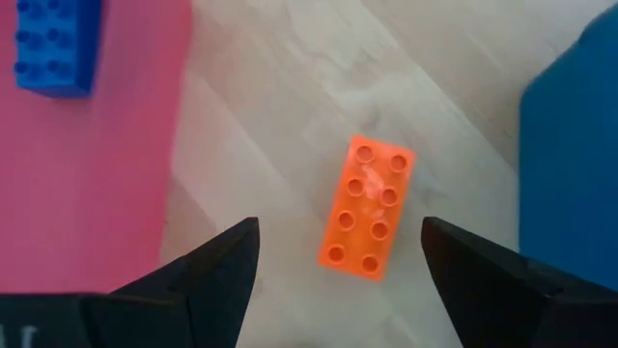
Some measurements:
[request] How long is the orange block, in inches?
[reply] approximately 2.4 inches
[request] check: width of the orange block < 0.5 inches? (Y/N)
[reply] N
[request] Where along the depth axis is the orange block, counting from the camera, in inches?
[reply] approximately 5.7 inches
